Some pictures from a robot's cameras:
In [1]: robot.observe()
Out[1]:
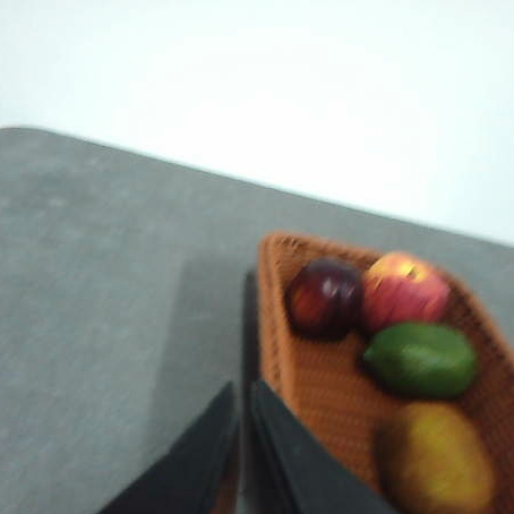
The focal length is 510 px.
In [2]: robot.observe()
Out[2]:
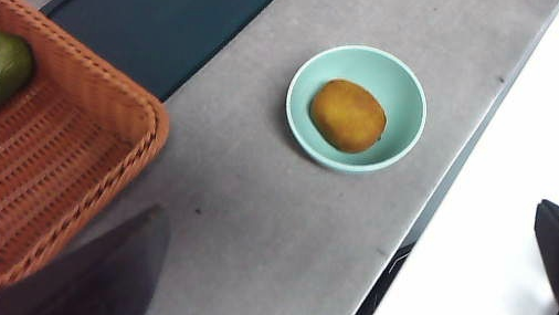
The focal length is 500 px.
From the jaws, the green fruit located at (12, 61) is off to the left as seen in the photo.
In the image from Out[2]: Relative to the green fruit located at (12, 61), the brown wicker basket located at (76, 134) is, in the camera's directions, 4.3 centimetres to the right, 6.2 centimetres down and 1.9 centimetres forward.
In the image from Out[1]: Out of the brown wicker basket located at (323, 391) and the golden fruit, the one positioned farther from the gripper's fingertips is the brown wicker basket.
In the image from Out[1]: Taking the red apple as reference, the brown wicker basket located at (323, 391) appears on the left side in the photo.
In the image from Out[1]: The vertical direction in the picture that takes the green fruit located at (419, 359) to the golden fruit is down.
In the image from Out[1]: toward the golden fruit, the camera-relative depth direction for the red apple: closer
